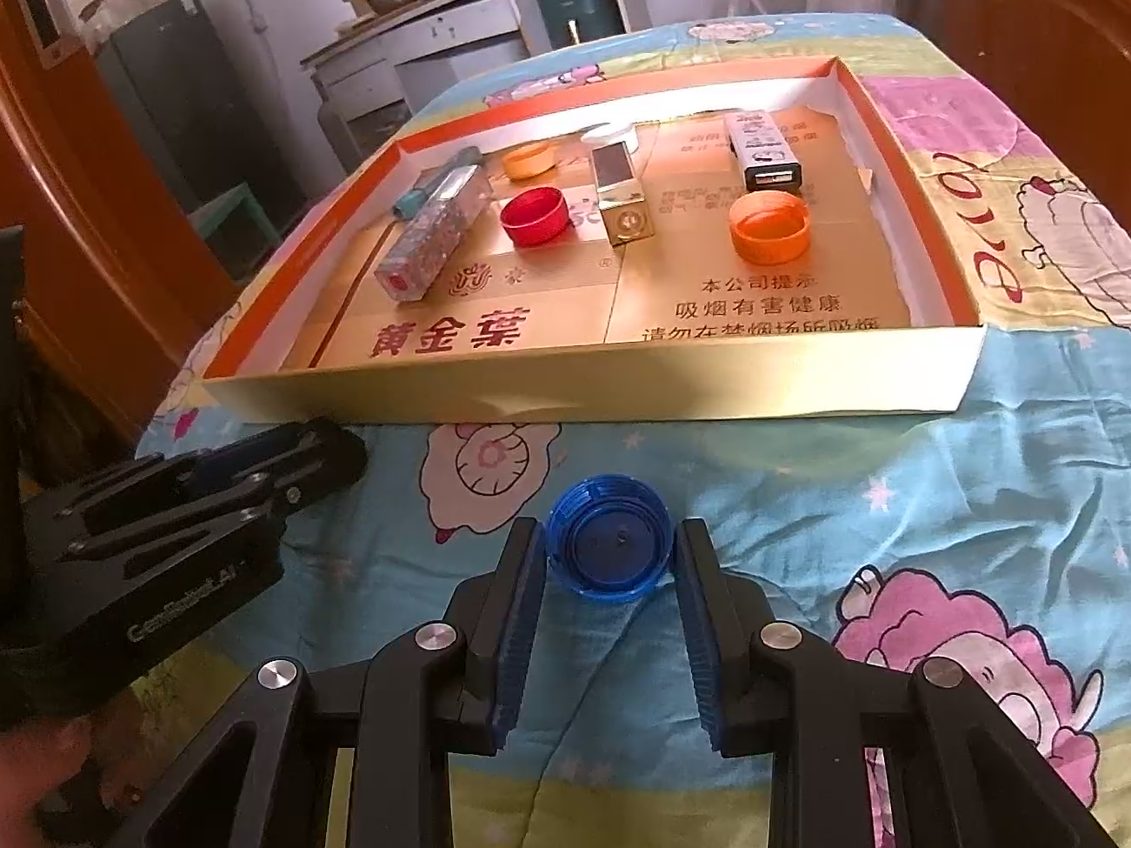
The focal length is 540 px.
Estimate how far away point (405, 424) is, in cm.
18.4
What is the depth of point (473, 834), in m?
0.091
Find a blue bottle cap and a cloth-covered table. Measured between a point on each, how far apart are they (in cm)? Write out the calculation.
Blue bottle cap: at (611, 552), depth ≈ 12.2 cm
Cloth-covered table: at (1015, 496), depth ≈ 10.9 cm
Gap in the image plane ≈ 10.5 cm
Depth gap = 12.2 − 10.9 = 1.3 cm
Distance = √(gap in the image plane² + depth gap²) = √(10.5² + 1.3²) = 10.6 cm
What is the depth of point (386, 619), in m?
0.136
